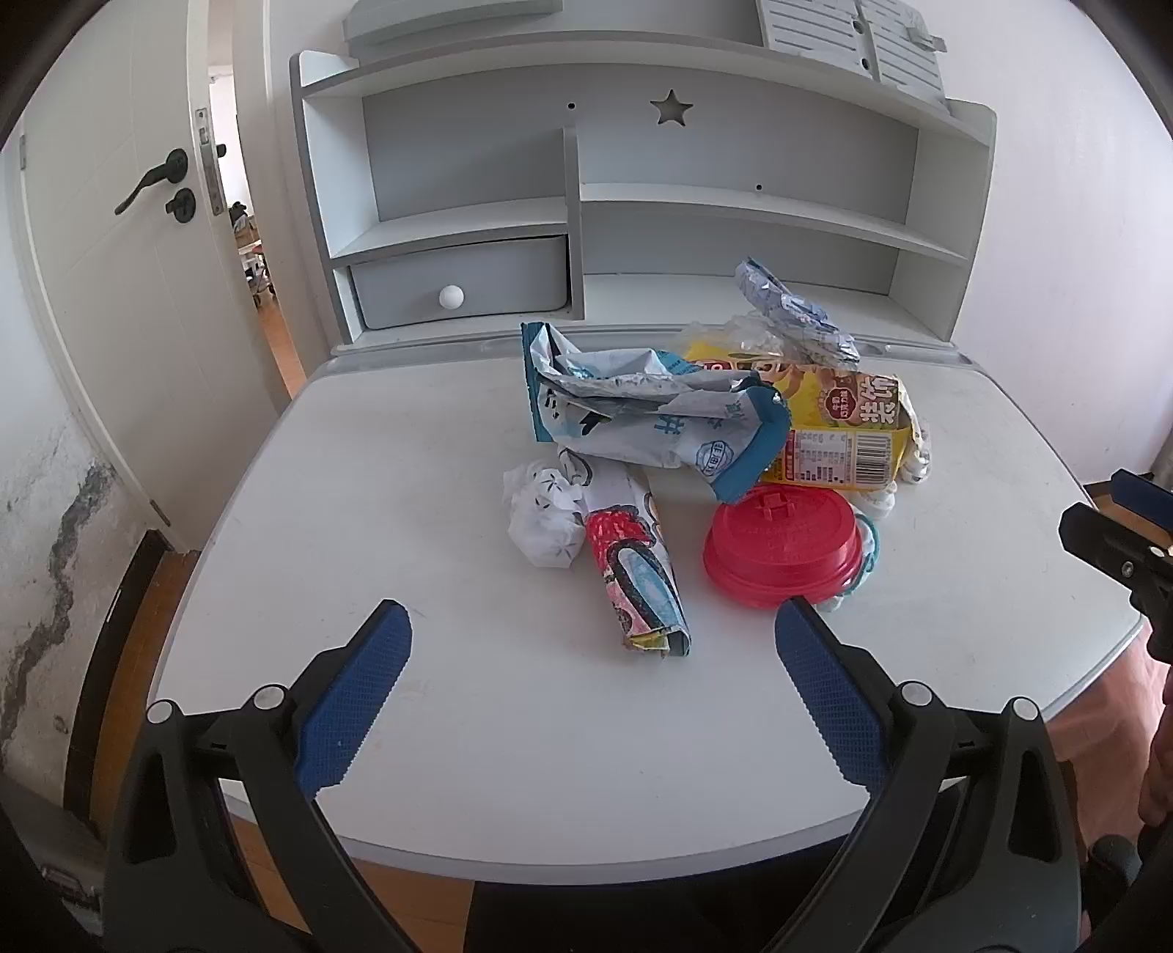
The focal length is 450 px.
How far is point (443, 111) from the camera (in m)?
0.371
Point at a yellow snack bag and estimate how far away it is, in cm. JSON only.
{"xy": [852, 421], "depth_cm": 19.9}
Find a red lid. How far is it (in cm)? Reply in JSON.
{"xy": [779, 544], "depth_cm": 19.4}
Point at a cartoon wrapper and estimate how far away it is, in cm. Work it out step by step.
Pixel: (624, 541)
Edges: (596, 562), (662, 539)
Span in the image = sqrt((662 - 596)**2 + (562 - 539)**2) = 70 px
Physical span ~ 3.3 cm
Distance = focal length * physical span / span in the image = 450 * 3.3 / 70 = 21.2 cm
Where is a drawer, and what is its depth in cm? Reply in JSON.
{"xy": [519, 276], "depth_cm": 41.1}
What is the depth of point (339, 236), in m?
0.371
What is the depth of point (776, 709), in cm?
16.9
